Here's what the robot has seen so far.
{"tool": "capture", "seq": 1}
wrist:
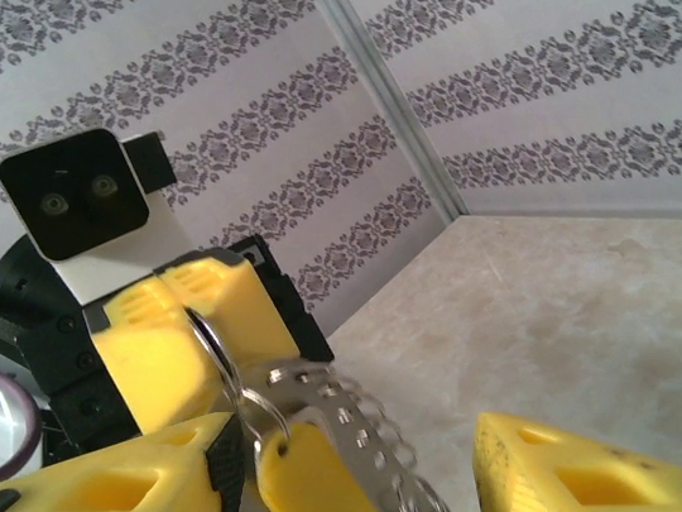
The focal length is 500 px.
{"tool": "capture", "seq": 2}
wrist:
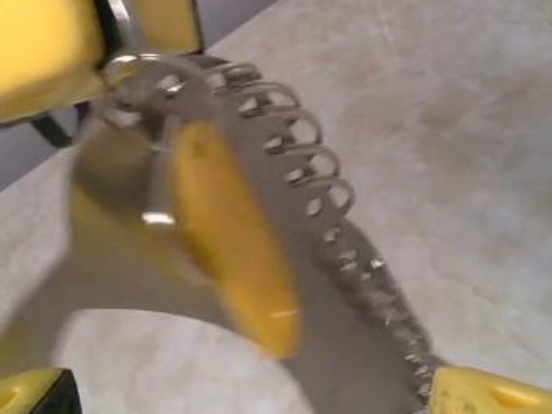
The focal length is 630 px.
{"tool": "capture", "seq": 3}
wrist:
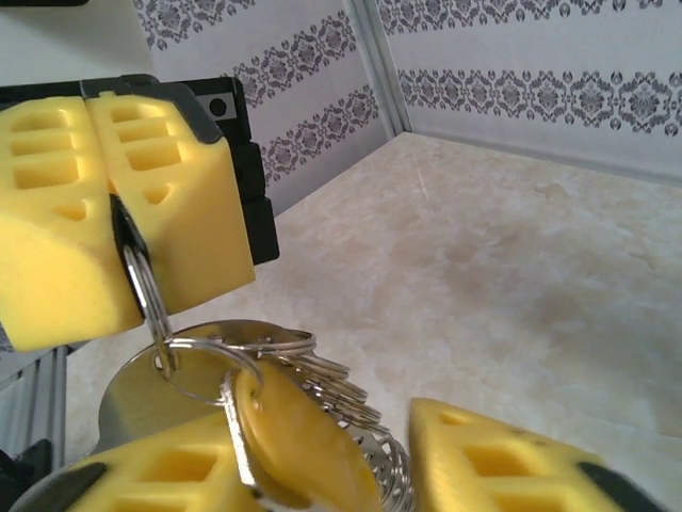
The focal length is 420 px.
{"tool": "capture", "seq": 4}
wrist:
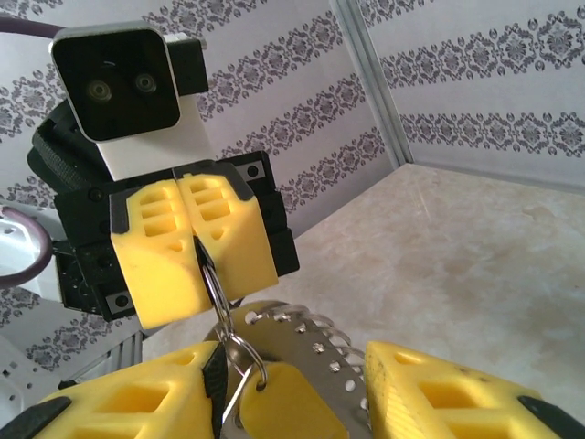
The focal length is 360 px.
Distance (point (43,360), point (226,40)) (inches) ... 29
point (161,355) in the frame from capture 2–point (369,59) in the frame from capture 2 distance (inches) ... 14
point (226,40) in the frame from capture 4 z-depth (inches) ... 27
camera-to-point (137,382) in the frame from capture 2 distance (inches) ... 17
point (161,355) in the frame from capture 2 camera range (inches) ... 17
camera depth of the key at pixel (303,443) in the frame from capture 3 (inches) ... 3
